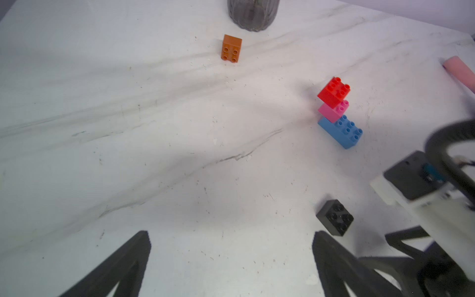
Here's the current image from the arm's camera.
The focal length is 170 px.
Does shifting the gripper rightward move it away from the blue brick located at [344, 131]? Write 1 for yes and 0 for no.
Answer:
0
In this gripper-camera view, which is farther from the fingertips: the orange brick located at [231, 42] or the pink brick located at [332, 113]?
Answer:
the orange brick
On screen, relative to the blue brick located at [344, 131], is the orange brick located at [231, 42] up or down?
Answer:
up
